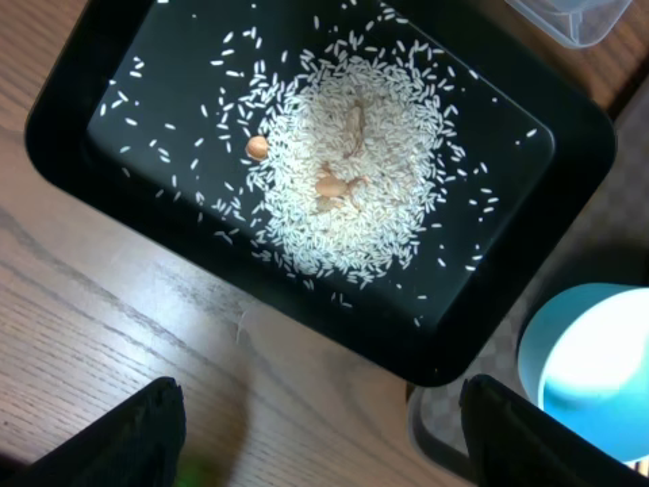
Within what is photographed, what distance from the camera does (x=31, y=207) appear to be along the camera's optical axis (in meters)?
0.255

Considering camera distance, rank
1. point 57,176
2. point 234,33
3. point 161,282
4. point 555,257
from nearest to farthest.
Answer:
1. point 57,176
2. point 234,33
3. point 161,282
4. point 555,257

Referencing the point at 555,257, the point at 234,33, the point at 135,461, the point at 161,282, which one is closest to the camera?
the point at 135,461

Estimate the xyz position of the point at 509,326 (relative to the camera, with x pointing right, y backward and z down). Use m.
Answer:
(0.128, -0.306, 0.058)

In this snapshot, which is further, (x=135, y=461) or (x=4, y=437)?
(x=4, y=437)

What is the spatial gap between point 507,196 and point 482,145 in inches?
1.51

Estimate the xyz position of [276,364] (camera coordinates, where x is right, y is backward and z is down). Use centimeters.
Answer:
(-3.3, -29.6, 8.2)

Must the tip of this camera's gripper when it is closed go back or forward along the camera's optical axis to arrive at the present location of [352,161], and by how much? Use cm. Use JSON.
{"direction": "forward", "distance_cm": 15.8}

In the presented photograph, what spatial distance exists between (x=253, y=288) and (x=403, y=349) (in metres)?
0.112

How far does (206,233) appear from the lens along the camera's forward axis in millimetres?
266

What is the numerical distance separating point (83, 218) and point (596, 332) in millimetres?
344

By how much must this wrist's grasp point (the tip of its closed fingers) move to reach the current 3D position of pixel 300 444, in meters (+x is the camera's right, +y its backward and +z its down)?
(-0.015, -0.217, 0.110)

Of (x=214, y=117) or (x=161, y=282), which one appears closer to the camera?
(x=214, y=117)

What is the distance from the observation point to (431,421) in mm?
316

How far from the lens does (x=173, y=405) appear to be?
0.095 meters

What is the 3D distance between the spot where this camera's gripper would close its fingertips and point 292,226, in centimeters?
18.2

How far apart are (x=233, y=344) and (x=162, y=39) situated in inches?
7.41

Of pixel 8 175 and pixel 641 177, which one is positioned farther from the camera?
pixel 641 177

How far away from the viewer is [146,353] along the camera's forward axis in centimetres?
28.4

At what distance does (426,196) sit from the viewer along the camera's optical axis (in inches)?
10.92

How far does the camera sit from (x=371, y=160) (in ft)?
0.832

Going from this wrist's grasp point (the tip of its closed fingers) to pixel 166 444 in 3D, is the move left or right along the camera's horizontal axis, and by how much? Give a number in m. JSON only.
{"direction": "left", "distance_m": 0.031}

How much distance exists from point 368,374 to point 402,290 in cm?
6.5

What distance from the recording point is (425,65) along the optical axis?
0.854 ft

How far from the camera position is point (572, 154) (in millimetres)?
271

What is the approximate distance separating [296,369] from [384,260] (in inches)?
3.77

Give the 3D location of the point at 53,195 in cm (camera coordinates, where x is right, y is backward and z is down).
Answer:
(-16.0, -25.5, -2.8)
